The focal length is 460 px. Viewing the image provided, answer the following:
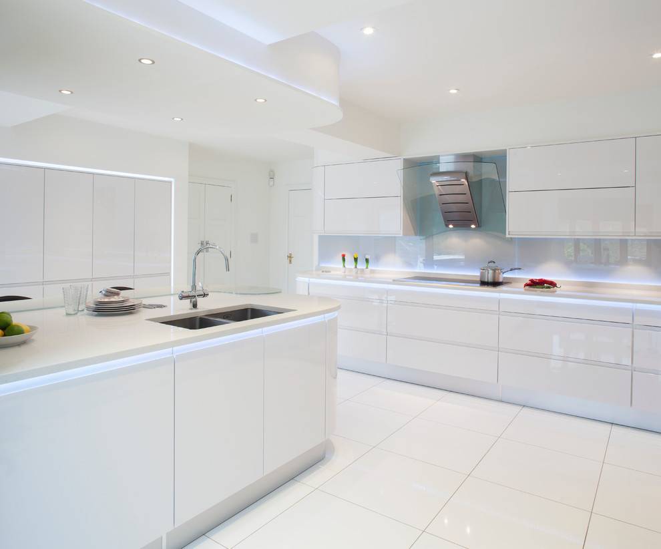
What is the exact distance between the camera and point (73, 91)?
7.76 feet

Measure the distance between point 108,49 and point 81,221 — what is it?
3.25 m

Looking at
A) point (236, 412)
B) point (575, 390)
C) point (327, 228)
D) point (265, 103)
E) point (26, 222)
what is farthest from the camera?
point (327, 228)

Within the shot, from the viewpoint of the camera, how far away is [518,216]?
3.96 metres

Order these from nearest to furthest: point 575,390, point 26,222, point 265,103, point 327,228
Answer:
point 265,103 → point 575,390 → point 26,222 → point 327,228

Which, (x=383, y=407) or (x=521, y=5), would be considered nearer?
(x=521, y=5)

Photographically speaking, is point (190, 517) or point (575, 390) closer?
point (190, 517)

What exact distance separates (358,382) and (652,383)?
2.32 m

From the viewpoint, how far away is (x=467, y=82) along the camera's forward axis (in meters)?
3.47

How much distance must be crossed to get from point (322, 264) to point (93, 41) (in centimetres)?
390

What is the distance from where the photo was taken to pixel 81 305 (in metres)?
2.47

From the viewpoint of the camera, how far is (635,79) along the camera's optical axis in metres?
3.37

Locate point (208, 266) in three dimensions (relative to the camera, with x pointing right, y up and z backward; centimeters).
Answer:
(-166, 10, -626)

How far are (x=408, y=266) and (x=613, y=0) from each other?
3.00 m

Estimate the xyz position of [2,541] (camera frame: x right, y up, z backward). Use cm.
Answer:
(-100, -82, -141)

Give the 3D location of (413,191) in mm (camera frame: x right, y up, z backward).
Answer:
(843, 843, -4672)

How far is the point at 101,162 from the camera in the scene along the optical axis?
469 cm

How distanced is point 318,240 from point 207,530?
377cm

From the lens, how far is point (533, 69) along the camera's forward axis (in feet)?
10.4

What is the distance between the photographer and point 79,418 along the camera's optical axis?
157 centimetres

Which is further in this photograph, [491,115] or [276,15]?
[491,115]

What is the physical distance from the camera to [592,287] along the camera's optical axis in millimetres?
3881

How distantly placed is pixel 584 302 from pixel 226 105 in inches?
113
